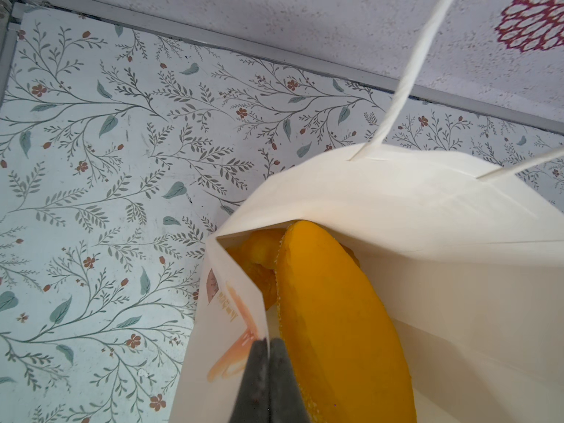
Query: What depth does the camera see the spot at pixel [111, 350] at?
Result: about 290 mm
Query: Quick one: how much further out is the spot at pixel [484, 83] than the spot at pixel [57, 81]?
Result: about 167 mm
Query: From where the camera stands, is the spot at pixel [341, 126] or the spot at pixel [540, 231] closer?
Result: the spot at pixel [540, 231]
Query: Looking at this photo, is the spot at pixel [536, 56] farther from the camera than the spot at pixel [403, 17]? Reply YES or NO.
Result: YES
